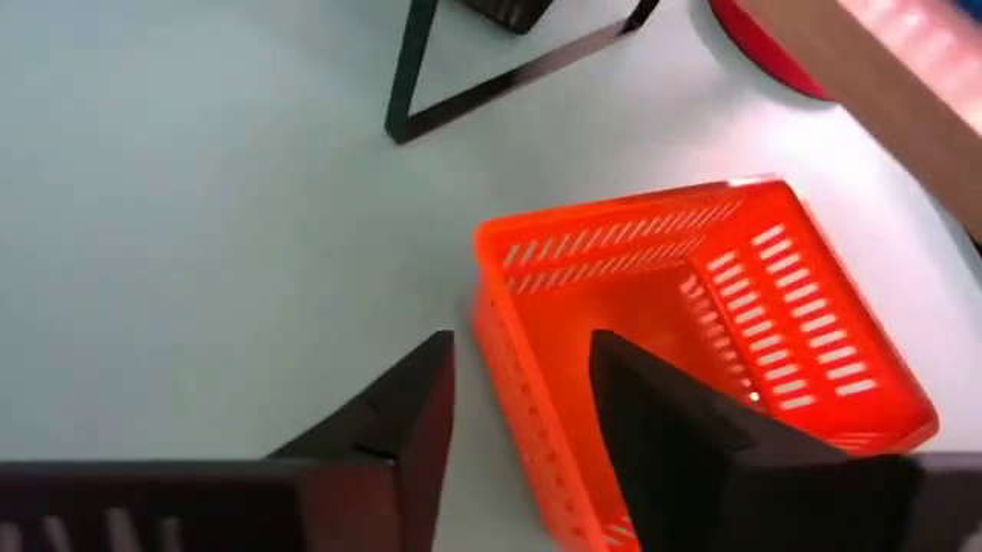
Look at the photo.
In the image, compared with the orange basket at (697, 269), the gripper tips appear lower.
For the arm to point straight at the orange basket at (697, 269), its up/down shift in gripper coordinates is 2.9 cm down.
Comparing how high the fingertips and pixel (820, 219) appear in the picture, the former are lower.
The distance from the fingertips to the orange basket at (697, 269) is 17.0 cm.
